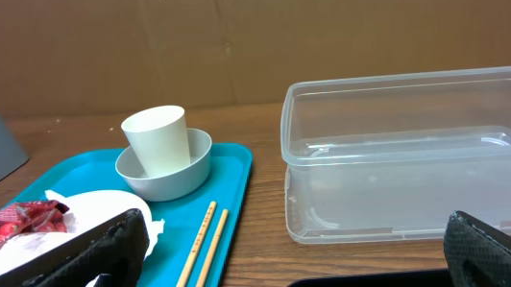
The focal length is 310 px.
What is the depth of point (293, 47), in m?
0.60
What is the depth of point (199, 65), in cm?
62.3
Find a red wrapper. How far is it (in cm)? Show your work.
Location: (29, 216)
Endpoints: (25, 203), (30, 231)
Apparent span = √((30 − 25)² + (231 − 203)²) = 28 px
Physical span ≈ 3.1 cm
Distance = focal length × physical span ÷ apparent span = 310 × 3.1 ÷ 28 = 34.3 cm
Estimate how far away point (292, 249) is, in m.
0.31
